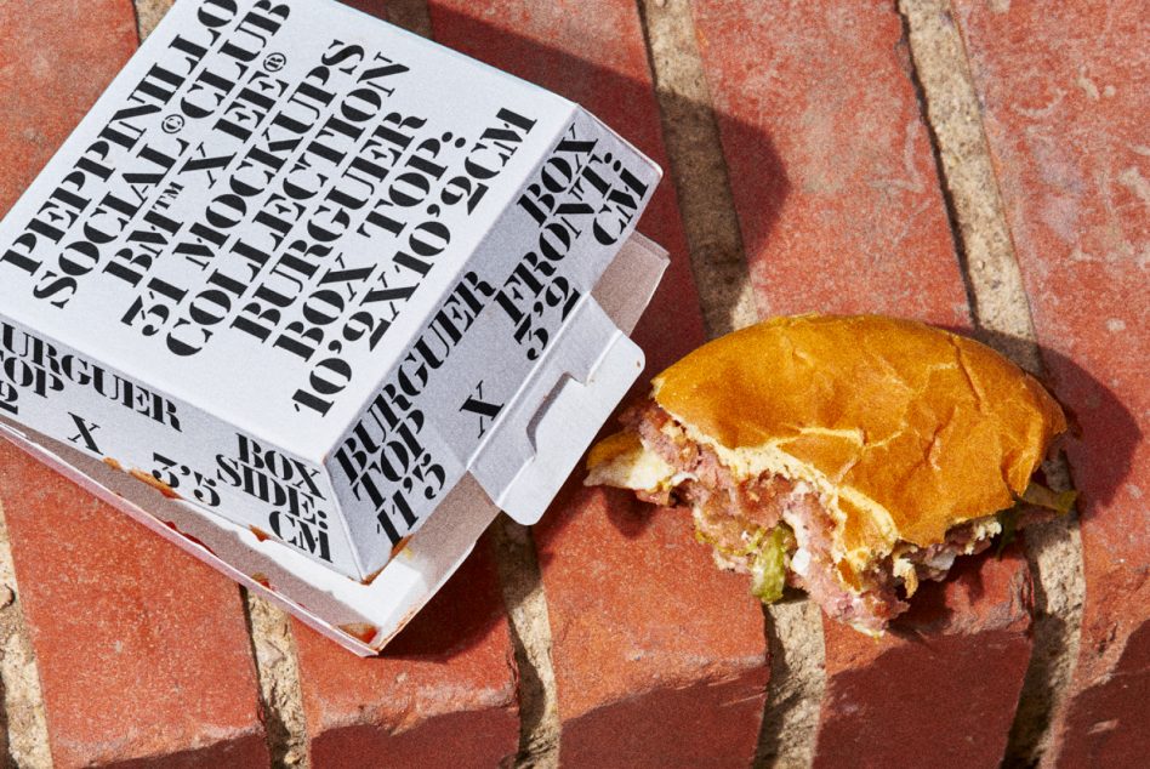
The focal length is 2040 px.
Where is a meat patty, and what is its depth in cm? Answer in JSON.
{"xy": [806, 519], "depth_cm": 49.8}
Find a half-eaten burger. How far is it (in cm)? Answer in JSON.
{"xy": [842, 454], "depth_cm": 48.7}
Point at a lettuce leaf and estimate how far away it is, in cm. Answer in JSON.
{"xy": [770, 564], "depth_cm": 50.8}
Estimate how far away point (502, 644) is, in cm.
51.6
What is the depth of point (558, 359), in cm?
50.3
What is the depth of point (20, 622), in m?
0.507
